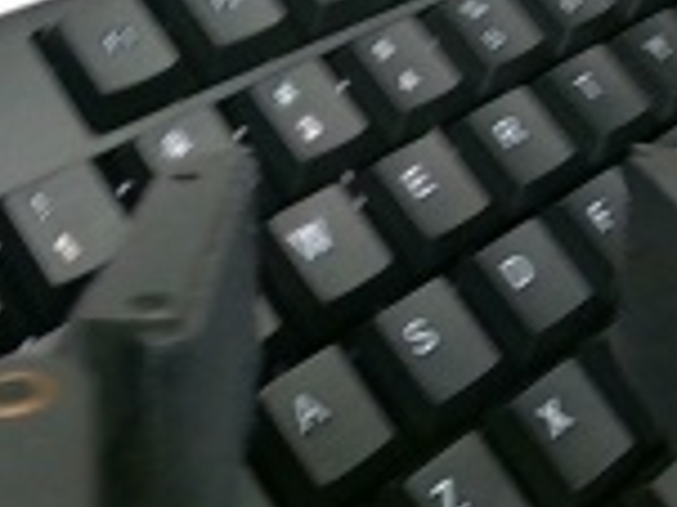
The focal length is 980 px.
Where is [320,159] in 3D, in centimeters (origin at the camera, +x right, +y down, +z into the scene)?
(-0.2, -1.4, 13.9)

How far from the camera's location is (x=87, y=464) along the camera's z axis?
0.209 ft

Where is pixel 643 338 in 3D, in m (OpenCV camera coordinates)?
(0.030, 0.008, 0.097)

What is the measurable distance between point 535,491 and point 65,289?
66mm

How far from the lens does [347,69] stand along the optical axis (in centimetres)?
15.0

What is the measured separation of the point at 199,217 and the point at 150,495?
26 mm

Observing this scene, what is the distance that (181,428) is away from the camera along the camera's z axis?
7.4 cm

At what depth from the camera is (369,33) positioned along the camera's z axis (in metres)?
0.151

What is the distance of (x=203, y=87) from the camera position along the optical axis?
14.4cm

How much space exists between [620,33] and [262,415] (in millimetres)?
98

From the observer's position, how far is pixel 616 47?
0.165 metres

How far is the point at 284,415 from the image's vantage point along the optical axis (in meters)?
0.123

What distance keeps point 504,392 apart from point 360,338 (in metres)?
0.022

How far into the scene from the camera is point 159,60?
0.453 feet

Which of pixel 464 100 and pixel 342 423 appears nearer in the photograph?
pixel 342 423

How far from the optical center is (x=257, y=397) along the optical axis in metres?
0.124

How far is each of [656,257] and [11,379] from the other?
0.059 meters

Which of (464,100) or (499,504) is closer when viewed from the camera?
(499,504)

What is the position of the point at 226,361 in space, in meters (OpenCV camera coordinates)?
(-0.009, 0.009, 0.084)

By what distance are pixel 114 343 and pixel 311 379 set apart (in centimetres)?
5.6
